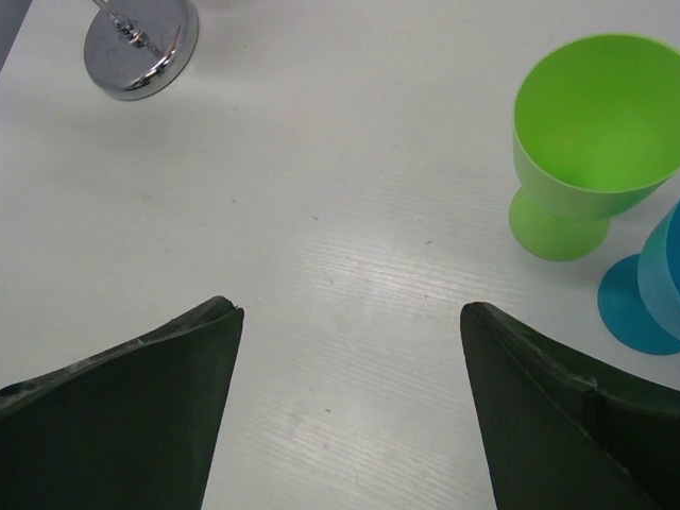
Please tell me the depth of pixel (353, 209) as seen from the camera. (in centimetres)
41.9 centimetres
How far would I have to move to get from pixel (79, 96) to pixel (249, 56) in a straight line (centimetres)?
23.1 centimetres
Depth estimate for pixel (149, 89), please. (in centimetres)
52.4 centimetres
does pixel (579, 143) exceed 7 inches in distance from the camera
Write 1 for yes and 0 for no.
1
